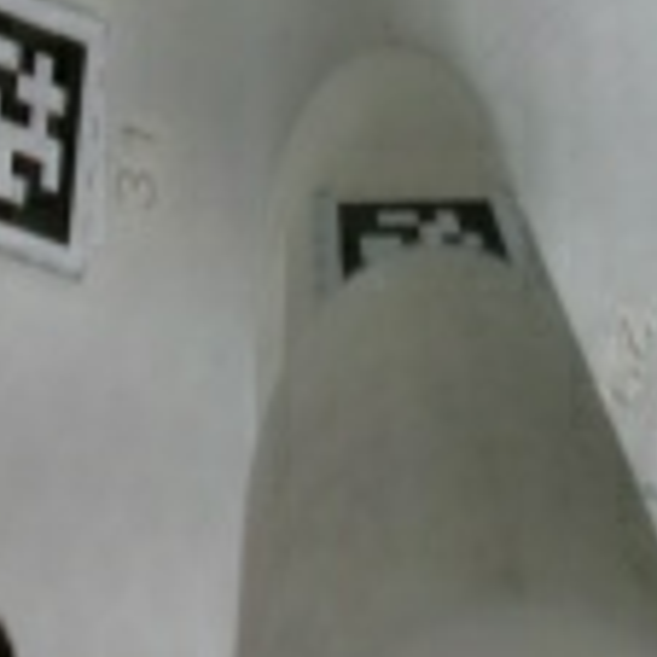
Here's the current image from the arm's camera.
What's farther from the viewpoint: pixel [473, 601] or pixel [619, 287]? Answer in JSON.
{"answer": "pixel [619, 287]"}
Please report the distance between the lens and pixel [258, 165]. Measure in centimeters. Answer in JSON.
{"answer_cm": 15.3}
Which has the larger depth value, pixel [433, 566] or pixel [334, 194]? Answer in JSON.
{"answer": "pixel [334, 194]"}
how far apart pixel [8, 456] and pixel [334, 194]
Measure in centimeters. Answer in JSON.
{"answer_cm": 7.3}
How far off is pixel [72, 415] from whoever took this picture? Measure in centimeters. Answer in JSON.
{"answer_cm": 16.2}
